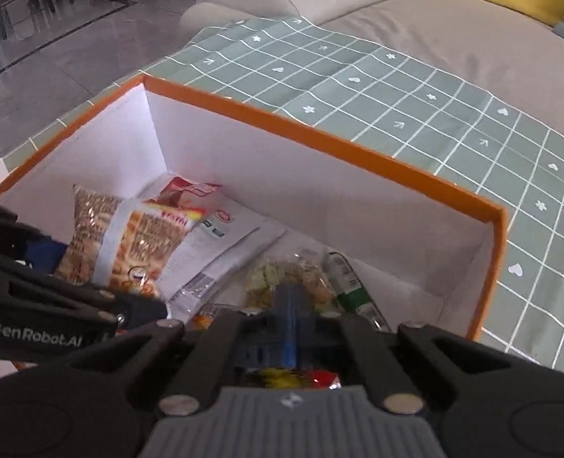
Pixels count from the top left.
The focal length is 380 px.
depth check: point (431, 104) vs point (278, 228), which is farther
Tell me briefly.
Farther: point (431, 104)

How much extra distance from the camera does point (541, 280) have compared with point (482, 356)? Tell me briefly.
Roughly 0.217 m.

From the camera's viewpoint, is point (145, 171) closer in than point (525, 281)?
No

